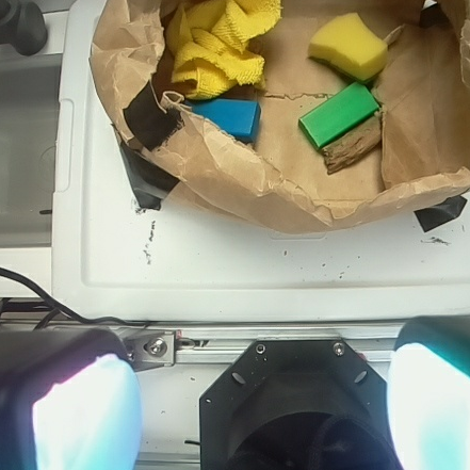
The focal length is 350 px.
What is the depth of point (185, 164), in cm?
18.7
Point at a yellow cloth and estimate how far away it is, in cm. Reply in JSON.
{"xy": [213, 32], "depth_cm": 28.4}
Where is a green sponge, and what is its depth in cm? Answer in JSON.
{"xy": [339, 114], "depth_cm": 28.7}
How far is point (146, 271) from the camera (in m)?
0.29
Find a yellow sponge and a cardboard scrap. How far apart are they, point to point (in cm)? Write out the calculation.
Yellow sponge: pixel (347, 47), depth ≈ 26.8 cm
Cardboard scrap: pixel (350, 148), depth ≈ 28.4 cm
Gap in the image plane ≈ 7.6 cm
Depth gap = 28.4 - 26.8 = 1.6 cm
Total distance = sqrt(gap in the image plane^2 + depth gap^2) = sqrt(7.6^2 + 1.6^2) = 7.8 cm
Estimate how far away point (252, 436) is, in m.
0.20
